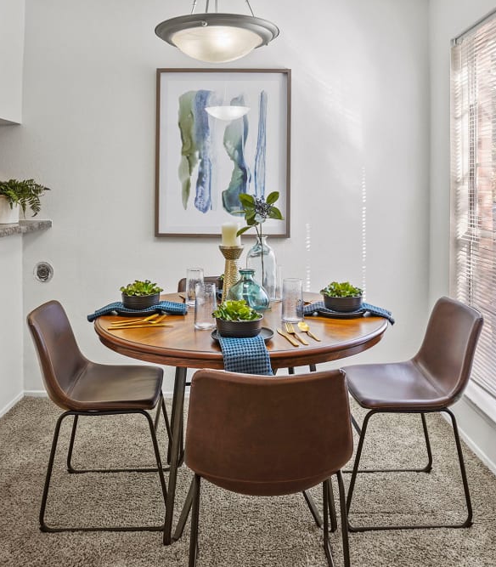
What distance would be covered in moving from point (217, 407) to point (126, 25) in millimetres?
2801

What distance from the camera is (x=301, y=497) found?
2.26 m

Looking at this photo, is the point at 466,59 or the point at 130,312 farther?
the point at 466,59

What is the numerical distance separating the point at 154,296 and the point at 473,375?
5.73 feet

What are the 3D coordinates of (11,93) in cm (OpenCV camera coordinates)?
(-143, -115, 322)

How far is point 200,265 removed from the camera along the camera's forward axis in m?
3.46

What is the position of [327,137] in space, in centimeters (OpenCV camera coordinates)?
(51, -93, 334)

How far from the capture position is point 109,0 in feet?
10.8

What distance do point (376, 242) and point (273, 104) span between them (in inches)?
43.1

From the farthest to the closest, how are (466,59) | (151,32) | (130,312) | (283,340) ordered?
(151,32) > (466,59) > (130,312) > (283,340)

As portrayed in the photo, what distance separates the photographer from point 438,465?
8.28 feet

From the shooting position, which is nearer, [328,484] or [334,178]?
[328,484]

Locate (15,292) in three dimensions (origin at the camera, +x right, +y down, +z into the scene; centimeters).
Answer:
(-146, 6, 340)

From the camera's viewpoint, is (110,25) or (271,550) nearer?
(271,550)

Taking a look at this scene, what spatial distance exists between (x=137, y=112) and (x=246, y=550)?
102 inches

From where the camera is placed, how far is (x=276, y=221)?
3.42m

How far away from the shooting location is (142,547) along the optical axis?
1.94 m

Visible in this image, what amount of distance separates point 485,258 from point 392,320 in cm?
81

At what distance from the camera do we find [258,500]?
7.35 feet

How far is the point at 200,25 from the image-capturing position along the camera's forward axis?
181 cm

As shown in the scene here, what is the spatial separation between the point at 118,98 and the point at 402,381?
2.43 metres

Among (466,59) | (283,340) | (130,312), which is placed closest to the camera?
(283,340)

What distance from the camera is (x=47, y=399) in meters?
3.49
